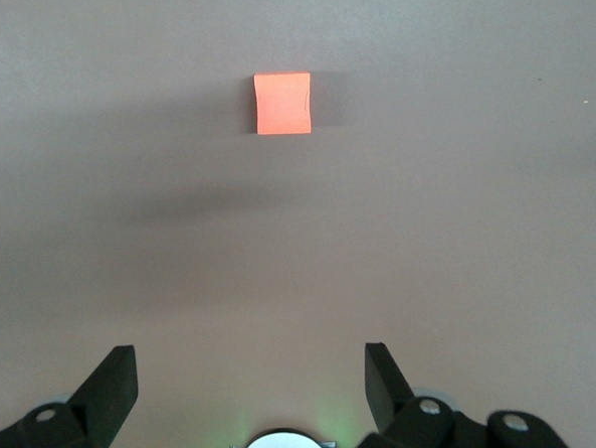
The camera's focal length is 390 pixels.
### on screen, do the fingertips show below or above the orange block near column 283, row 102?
below

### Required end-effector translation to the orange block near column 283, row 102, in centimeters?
2.1 to the right; 14.4 up; 28.2 forward

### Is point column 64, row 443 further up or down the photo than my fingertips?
down

